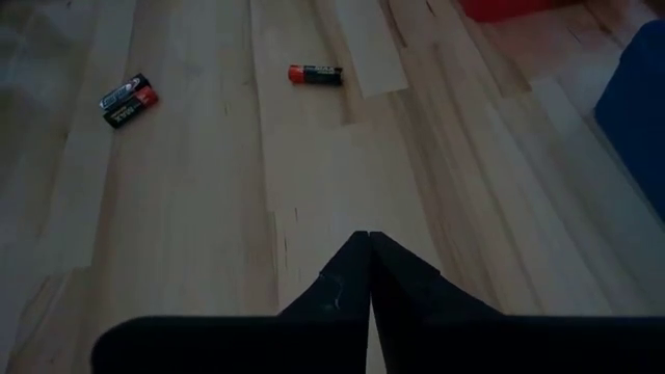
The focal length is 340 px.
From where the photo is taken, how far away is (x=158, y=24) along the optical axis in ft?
1.241

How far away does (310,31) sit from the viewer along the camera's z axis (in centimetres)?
34.4

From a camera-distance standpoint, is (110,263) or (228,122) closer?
(110,263)

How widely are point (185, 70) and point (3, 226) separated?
20.3cm

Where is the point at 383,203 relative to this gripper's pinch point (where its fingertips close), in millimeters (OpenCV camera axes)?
(25, -8, 137)

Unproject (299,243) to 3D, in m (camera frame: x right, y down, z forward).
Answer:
(-0.025, 0.039, 0.239)

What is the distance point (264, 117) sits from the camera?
296 millimetres

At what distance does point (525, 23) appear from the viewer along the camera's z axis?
0.317m

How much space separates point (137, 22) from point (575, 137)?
458 mm

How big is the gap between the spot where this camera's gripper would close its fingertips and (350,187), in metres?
0.147

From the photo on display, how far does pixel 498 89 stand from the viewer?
0.930 ft

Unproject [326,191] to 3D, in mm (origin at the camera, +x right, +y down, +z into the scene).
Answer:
(-7, 3, 256)

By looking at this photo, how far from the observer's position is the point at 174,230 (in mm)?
255

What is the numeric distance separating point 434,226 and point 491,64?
0.166 m

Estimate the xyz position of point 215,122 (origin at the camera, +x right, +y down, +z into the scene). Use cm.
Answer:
(-10.8, -5.9, 30.1)

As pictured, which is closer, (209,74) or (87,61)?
(209,74)

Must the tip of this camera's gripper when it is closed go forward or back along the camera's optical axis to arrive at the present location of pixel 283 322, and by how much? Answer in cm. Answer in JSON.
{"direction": "back", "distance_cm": 7.5}

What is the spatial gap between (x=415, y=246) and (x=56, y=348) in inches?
9.86

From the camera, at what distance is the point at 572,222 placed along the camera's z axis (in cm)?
22.5

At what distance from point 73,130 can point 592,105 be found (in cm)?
45.7

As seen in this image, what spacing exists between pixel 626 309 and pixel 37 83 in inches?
21.39

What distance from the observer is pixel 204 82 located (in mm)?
326

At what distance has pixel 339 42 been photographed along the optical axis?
33.2 centimetres

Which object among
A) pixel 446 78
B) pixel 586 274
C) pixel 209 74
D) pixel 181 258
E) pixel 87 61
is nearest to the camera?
pixel 586 274

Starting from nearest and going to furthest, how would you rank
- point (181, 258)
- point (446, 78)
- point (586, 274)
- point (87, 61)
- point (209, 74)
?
point (586, 274) → point (181, 258) → point (446, 78) → point (209, 74) → point (87, 61)

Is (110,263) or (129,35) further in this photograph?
(129,35)

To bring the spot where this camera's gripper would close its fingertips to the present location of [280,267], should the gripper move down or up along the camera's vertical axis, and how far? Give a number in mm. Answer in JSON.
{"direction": "down", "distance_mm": 36}
